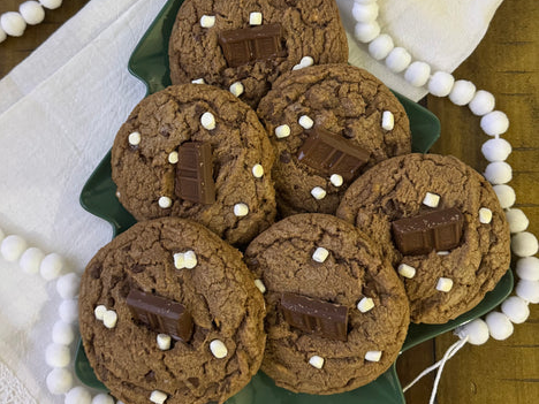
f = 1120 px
Operator: What's the grasp width for the chocolate cookie at column 171, row 317, in centimetres? Roughly is fine. Format: JSON
Robot: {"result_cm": 9}
Operator: Checking: how far is the chocolate cookie at column 171, row 317 from my camera right now, in centimetres? Roughly is fine. Format: JSON
Robot: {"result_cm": 51}
